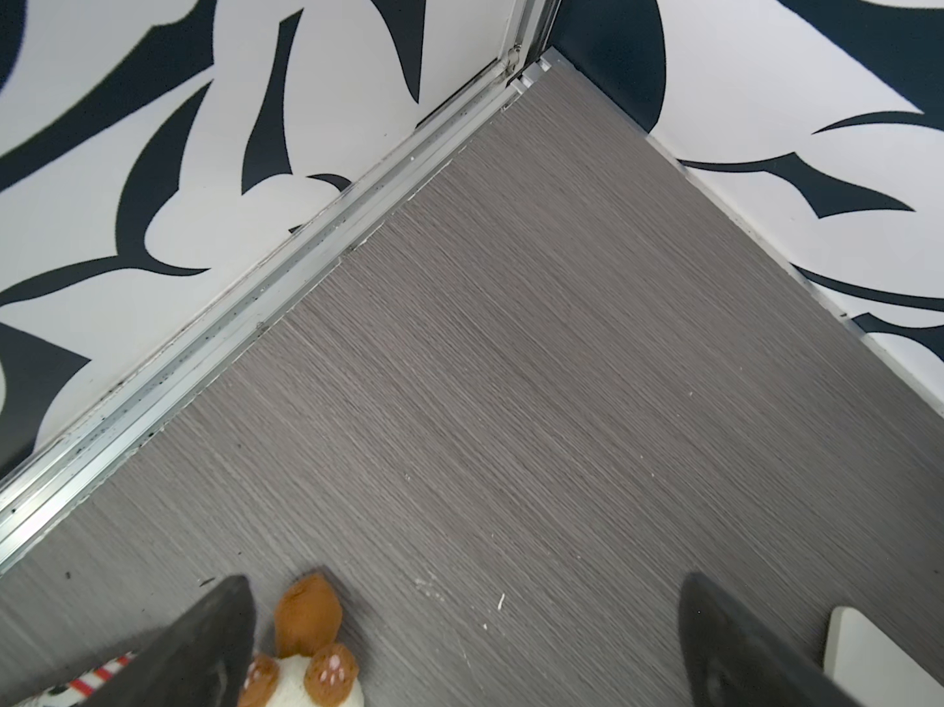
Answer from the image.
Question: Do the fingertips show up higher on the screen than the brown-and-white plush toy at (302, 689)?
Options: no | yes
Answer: yes

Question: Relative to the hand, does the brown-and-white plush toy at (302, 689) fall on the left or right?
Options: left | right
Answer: left

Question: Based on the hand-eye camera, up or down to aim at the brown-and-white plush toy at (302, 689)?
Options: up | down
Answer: down

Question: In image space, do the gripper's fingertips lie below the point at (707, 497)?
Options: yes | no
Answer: yes

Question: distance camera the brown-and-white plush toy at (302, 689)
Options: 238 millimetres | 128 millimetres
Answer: 238 millimetres

